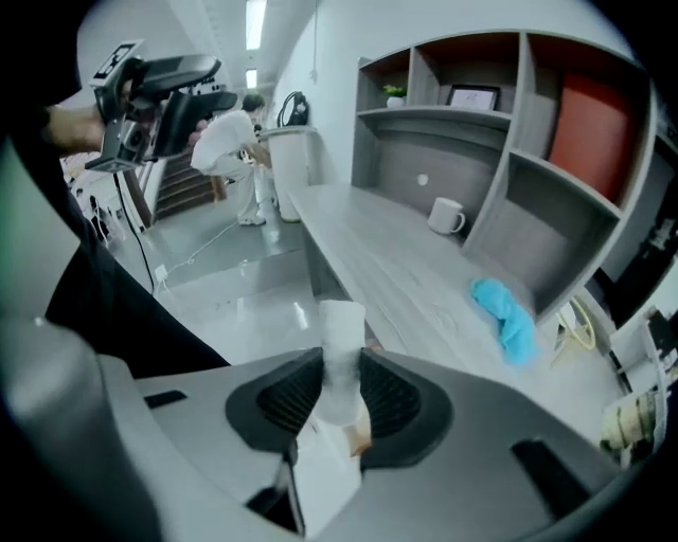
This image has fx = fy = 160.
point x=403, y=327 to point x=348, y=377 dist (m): 0.153
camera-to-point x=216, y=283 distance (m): 0.940
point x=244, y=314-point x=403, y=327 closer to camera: point x=403, y=327
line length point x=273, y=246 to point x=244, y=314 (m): 0.547
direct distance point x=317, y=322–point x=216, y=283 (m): 0.756
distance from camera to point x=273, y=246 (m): 1.125
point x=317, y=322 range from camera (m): 1.019
